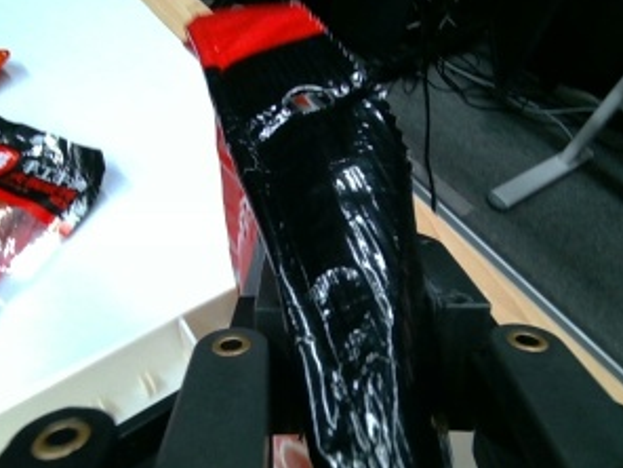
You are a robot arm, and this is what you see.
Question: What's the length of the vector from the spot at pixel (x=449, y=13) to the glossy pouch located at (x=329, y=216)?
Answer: 184.2 centimetres

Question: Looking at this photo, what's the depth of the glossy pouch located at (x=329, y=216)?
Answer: 7.9 centimetres

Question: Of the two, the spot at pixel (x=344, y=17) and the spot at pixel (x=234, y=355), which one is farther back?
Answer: the spot at pixel (x=344, y=17)

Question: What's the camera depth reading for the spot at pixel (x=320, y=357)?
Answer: 7.0 centimetres

